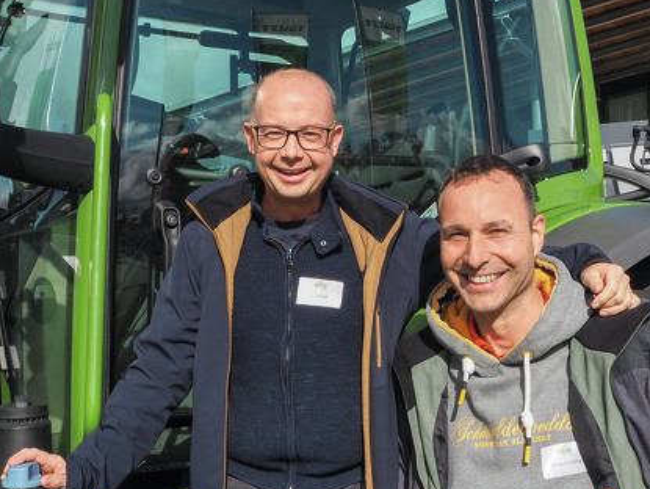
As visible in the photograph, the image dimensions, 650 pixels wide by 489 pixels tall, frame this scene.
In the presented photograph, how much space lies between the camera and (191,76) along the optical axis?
246 cm

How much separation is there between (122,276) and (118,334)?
0.14m

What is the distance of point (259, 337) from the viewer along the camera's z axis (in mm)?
2051

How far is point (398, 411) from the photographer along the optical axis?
2054mm

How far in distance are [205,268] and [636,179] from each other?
14.5 feet

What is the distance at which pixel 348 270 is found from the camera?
2.10m

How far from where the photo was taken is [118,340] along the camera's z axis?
7.73 ft

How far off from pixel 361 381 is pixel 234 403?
0.27 metres

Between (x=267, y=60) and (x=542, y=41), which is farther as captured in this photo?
(x=542, y=41)

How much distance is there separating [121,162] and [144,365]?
0.55 m

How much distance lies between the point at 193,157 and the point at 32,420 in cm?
77

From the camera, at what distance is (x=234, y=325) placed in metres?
2.06

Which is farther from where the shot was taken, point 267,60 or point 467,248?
point 267,60

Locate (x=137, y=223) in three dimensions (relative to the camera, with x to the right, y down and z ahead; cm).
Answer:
(-46, -5, 240)

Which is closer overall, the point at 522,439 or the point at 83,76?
the point at 522,439

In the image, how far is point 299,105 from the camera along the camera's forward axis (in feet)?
6.62

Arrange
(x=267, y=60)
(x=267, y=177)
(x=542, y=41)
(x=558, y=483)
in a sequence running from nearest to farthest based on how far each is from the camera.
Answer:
(x=558, y=483) < (x=267, y=177) < (x=267, y=60) < (x=542, y=41)

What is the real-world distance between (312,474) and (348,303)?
37 centimetres

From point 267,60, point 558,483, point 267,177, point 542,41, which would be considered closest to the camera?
point 558,483

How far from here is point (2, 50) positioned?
3.12m

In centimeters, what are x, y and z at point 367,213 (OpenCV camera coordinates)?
(10, -7, 215)

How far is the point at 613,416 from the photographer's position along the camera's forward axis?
1699mm

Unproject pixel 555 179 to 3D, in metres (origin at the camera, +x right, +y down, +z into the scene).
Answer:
(0.71, -0.20, 2.90)
